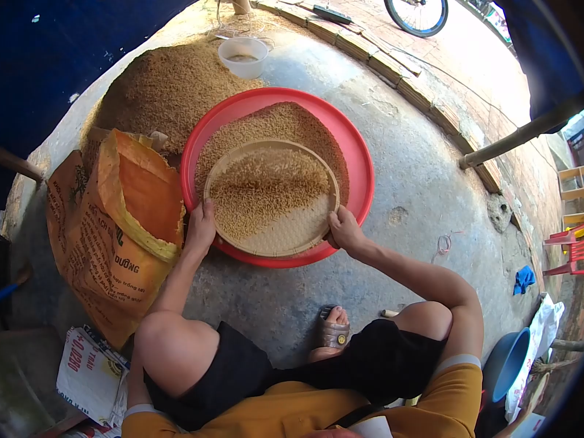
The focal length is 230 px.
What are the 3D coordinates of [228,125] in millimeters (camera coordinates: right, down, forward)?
(-168, -256, 556)

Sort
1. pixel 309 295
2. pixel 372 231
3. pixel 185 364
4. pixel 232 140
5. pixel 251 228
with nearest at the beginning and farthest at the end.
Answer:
pixel 185 364 < pixel 251 228 < pixel 232 140 < pixel 309 295 < pixel 372 231

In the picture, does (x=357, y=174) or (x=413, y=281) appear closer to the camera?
(x=413, y=281)

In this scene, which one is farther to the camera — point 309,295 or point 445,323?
point 309,295

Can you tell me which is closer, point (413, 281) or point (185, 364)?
point (185, 364)

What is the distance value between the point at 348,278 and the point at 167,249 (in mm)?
474

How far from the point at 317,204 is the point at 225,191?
0.610 ft

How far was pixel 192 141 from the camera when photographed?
1.563 feet

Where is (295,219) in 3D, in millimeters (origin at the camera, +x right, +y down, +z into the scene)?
(6, 0, 439)

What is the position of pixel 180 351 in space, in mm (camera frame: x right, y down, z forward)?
(-118, 147, 192)

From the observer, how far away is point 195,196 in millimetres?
486

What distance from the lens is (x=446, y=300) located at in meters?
0.29

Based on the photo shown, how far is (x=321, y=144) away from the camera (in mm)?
608

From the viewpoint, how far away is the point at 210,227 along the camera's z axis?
1.219 feet

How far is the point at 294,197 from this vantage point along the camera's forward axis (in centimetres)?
44.7

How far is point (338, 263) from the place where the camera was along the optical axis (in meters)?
0.61

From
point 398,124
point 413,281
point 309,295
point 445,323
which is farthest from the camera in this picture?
point 398,124

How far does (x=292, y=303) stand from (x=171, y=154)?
0.54 metres

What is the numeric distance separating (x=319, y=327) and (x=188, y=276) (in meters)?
0.38

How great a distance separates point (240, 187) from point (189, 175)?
149mm

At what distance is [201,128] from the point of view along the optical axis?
481 mm

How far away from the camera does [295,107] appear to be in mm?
569

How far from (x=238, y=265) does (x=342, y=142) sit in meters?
0.45
